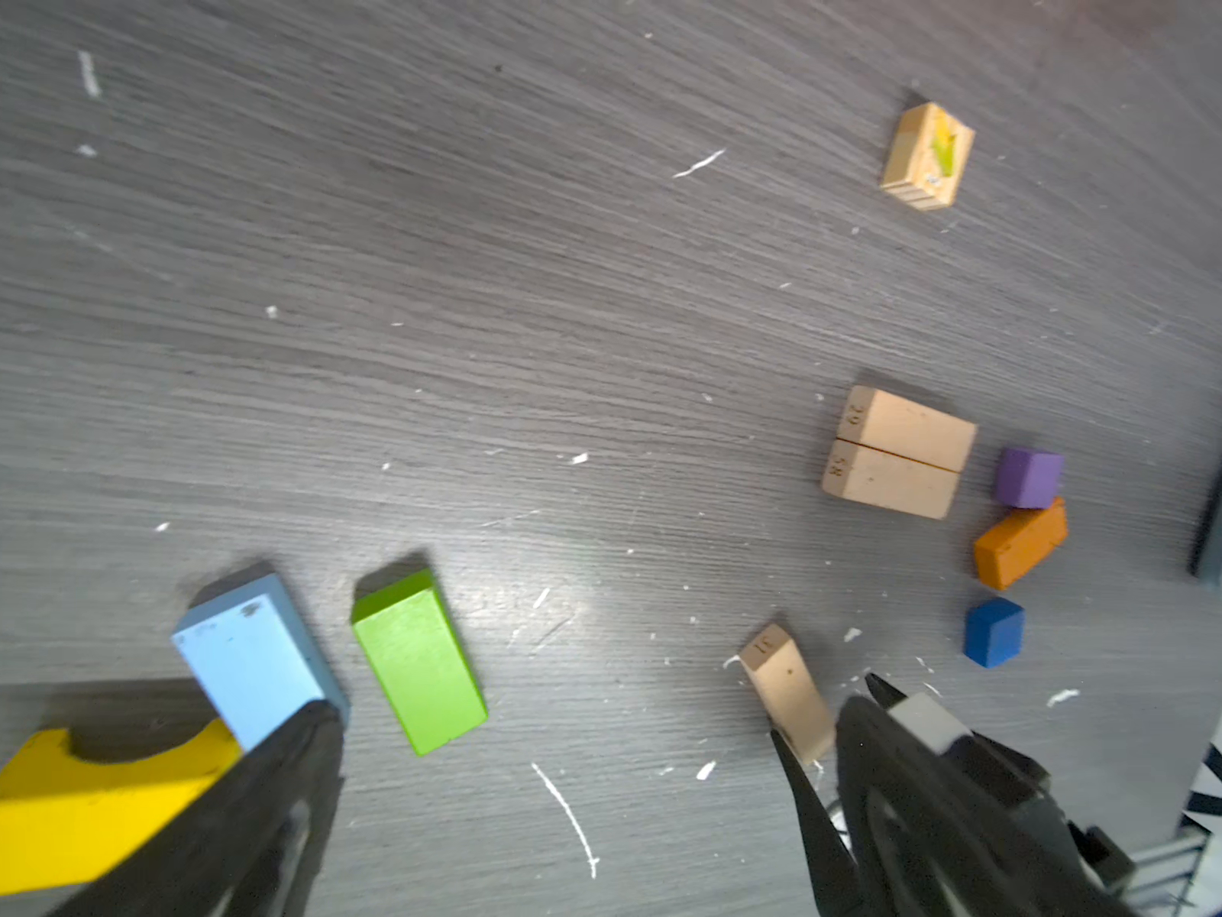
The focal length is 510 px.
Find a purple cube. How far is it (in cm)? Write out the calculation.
Pixel: (1030, 469)
Opposite edges: (996, 474), (1058, 483)
Apparent span = √((1058 - 996)² + (483 - 474)²) = 63 px
Physical span ≈ 3.4 cm
Depth = focal length · physical span / apparent span = 510 · 3.4 / 63 = 27.5 cm
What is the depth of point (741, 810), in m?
0.281
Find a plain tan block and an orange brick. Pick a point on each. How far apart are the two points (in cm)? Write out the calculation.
Plain tan block: pixel (771, 657), depth ≈ 24.9 cm
Orange brick: pixel (1015, 545), depth ≈ 29.3 cm
Gap in the image plane ≈ 16.1 cm
Depth gap = 29.3 - 24.9 = 4.4 cm
Straight-line distance = √(gap in the image plane² + depth gap²) = √(16.1² + 4.4²) = 16.7 cm
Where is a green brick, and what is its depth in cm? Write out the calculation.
Pixel: (399, 622)
Opposite edges: (385, 588), (455, 737)
Apparent span = √((455 - 385)² + (737 - 588)²) = 165 px
Physical span ≈ 6.2 cm
Depth = focal length · physical span / apparent span = 510 · 6.2 / 165 = 19.2 cm
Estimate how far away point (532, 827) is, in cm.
23.6
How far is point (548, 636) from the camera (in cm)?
21.8
